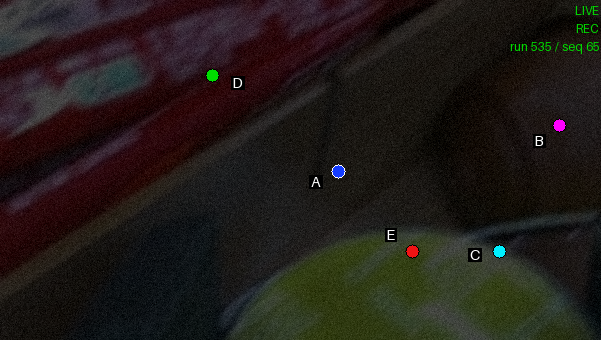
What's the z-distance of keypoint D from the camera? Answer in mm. Around 116 millimeters.
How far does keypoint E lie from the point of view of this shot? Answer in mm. 90 millimeters.
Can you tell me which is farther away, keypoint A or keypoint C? Keypoint A.
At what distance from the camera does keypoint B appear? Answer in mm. It's roughly 137 millimeters from the lens.
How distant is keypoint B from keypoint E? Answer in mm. approx 62 millimeters
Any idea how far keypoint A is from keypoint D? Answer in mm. I get 38 millimeters.
